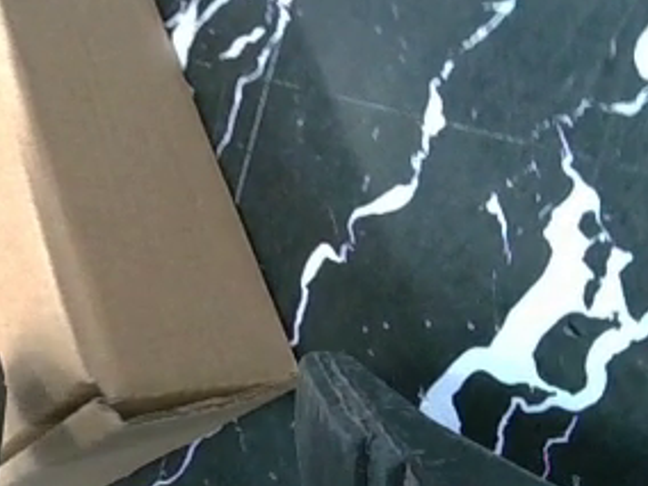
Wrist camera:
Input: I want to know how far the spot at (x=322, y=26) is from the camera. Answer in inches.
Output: 7 inches
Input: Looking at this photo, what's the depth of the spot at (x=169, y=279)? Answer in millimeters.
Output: 162 millimeters
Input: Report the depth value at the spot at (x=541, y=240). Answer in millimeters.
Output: 152 millimeters
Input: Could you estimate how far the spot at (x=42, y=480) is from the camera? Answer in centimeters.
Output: 16 centimeters
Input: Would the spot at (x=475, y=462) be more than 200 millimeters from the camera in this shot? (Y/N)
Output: N
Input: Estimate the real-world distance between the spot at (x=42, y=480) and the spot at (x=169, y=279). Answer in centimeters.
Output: 4 centimeters
